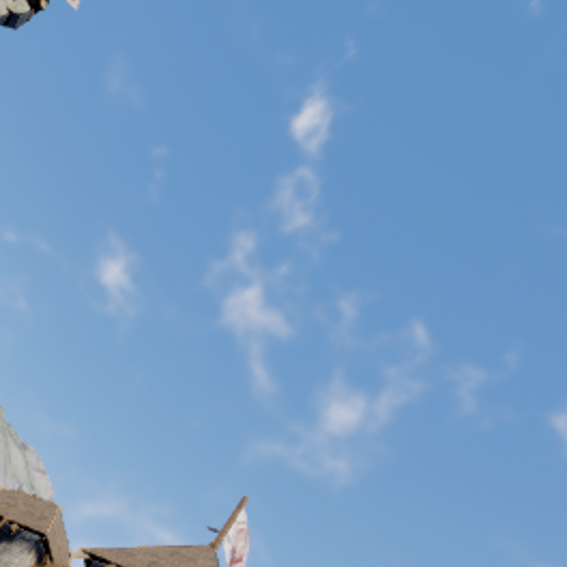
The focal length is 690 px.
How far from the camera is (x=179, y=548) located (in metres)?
30.3

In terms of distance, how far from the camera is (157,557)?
28.4 m

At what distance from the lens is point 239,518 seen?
3442cm

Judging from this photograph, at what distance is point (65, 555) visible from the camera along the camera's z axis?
1248 inches
